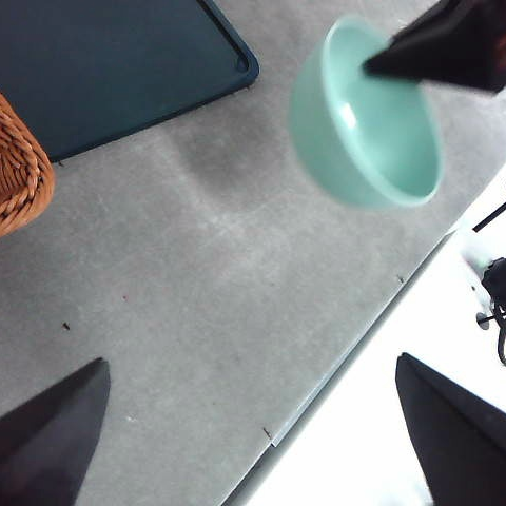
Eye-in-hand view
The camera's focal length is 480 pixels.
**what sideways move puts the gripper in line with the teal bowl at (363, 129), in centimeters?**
Close to 8.4cm right.

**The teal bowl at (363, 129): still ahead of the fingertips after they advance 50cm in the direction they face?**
no

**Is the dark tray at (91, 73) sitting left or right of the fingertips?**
Hmm, left.

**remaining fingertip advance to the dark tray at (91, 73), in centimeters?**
Roughly 31.5cm ahead of the tips.

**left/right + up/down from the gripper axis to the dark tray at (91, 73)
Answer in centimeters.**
The gripper should go 13.5cm left and 7.2cm up.

